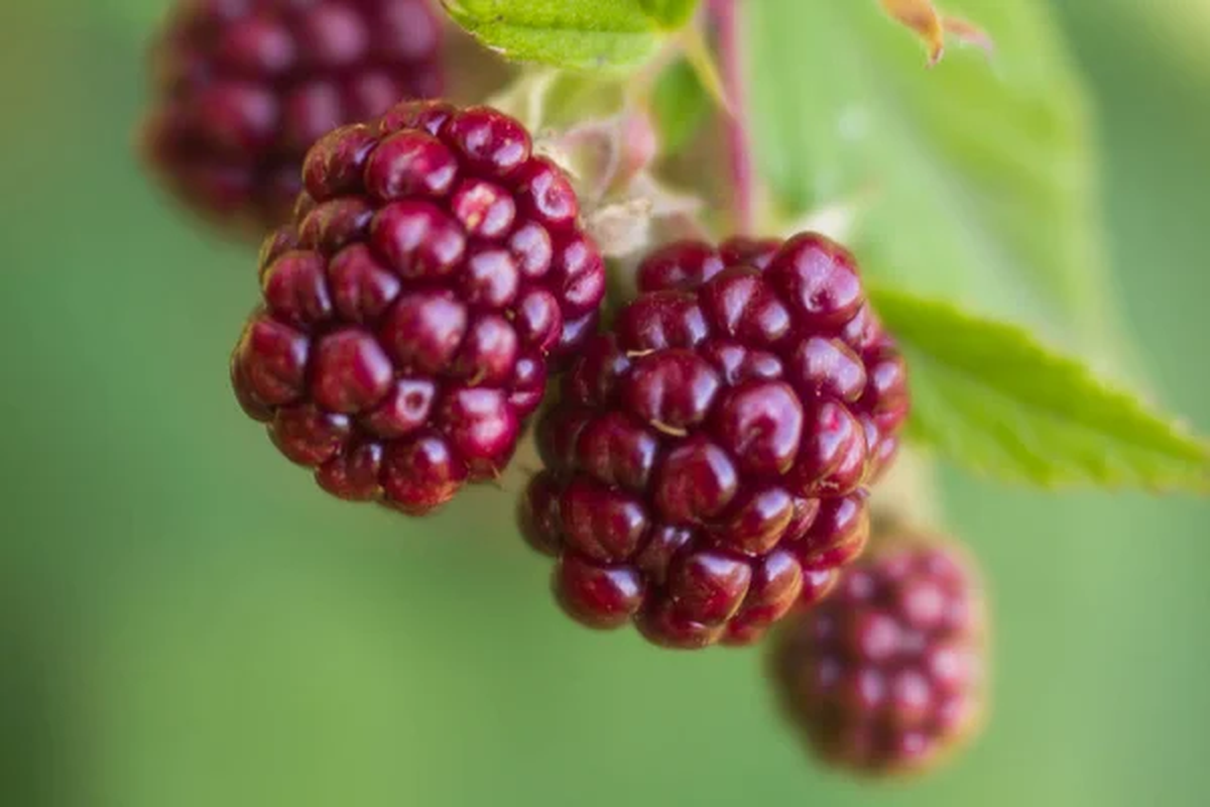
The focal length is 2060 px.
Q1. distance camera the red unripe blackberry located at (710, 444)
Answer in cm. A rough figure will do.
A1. approx. 9 cm

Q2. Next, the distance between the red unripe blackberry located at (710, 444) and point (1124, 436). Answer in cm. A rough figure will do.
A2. approx. 3 cm

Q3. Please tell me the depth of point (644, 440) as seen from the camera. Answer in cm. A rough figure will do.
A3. approx. 9 cm

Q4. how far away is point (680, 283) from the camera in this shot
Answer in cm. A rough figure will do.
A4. approx. 9 cm

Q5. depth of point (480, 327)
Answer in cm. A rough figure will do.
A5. approx. 9 cm

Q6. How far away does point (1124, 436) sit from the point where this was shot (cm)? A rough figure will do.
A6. approx. 11 cm

